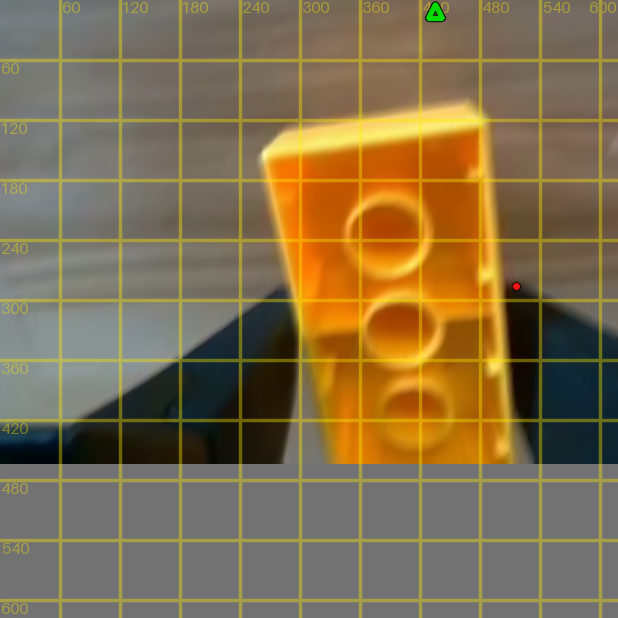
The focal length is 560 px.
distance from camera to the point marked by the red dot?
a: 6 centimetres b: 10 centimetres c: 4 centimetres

b

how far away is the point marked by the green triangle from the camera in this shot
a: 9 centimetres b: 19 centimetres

a

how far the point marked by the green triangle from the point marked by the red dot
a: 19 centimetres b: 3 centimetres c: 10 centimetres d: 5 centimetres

d

